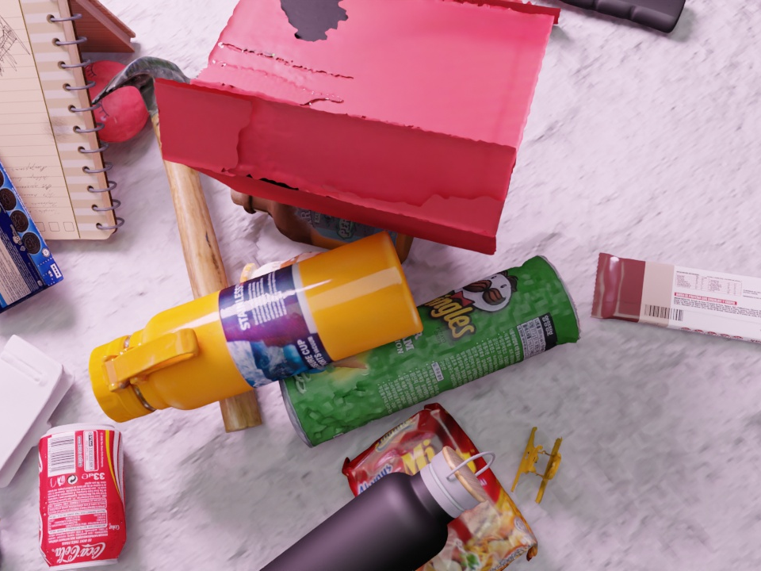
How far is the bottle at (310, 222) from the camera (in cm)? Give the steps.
Edges: (233, 201), (411, 247)
Actual size across the line of sight ≈ 15.4 cm
Size in the image = √((411 − 233)² + (247 − 201)²) = 184 px
Focal length ≈ 730 px
Depth = focal length × actual size ÷ size in the image = 730 × 15.4 ÷ 184 = 61.1 cm
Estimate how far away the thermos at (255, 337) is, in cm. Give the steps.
Edges: (93, 394), (405, 280)
Actual size across the line of sight ≈ 23.5 cm
Size in the image = √((405 − 93)² + (394 − 280)²) = 332 px
Depth = focal length × actual size ÷ size in the image = 730 × 23.5 ÷ 332 = 51.7 cm
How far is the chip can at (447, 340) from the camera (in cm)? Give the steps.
Edges: (285, 407), (570, 294)
Actual size across the line of sight ≈ 23.4 cm
Size in the image = √((570 − 285)² + (407 − 294)²) = 307 px
Depth = focal length × actual size ÷ size in the image = 730 × 23.4 ÷ 307 = 55.6 cm
